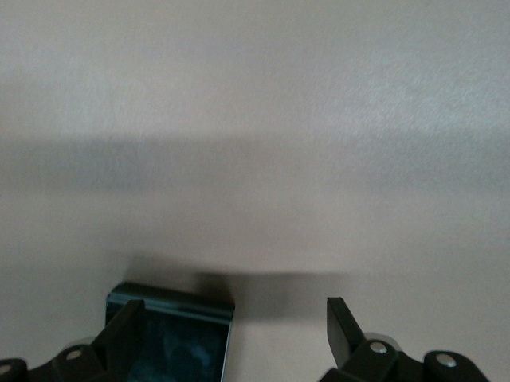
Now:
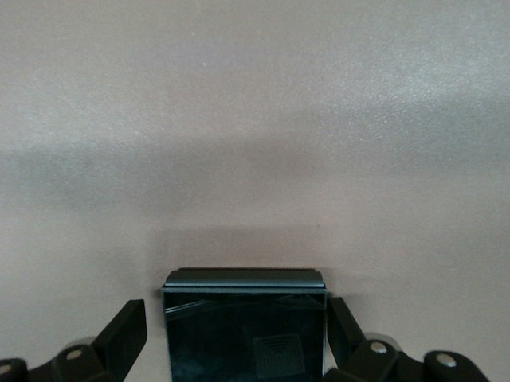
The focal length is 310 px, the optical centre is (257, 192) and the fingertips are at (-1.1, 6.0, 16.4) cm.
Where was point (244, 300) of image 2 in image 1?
[168, 317]
